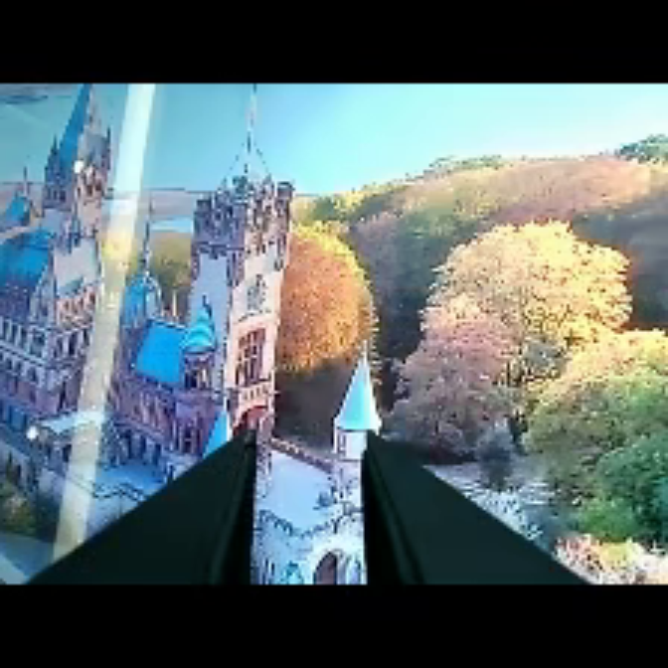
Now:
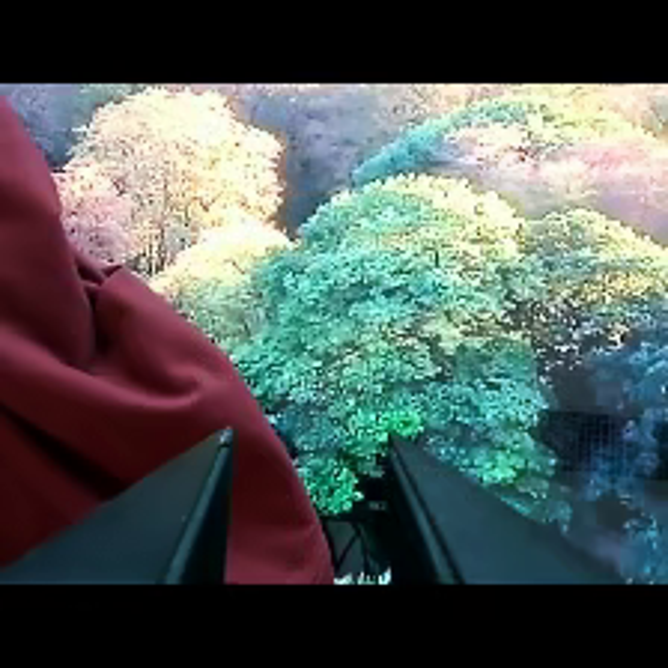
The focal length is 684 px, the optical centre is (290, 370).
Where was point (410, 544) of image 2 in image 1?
on the gripper
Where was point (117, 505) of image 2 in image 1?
on the gripper
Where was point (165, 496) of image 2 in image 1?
on the gripper
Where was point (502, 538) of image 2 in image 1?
on the gripper
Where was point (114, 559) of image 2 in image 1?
on the gripper
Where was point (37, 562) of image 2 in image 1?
on the gripper
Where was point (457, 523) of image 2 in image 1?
on the gripper
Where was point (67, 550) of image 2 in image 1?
on the gripper
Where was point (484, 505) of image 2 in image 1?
on the gripper
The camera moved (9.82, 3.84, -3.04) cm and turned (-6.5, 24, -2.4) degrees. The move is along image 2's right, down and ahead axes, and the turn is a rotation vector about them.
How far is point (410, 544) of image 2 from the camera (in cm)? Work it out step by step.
In image 1: it moves with the camera, so can't triangulate
Depth by eye ≈ 14.1 cm
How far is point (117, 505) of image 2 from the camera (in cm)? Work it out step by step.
In image 1: it moves with the camera, so can't triangulate
Depth by eye ≈ 12.2 cm
